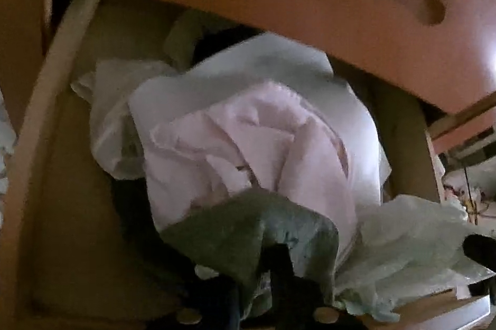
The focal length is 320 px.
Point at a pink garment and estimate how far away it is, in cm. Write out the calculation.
Pixel: (265, 138)
Endpoints: (143, 145), (349, 174)
Span in pixels = sqrt((349 - 143)^2 + (174 - 145)^2) = 208 px
Physical span ≈ 12.3 cm
Distance = focal length * physical span / span in pixels = 320 * 12.3 / 208 = 18.9 cm
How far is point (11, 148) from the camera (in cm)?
32.1
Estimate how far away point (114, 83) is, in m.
0.211
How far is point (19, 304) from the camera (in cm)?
11.8
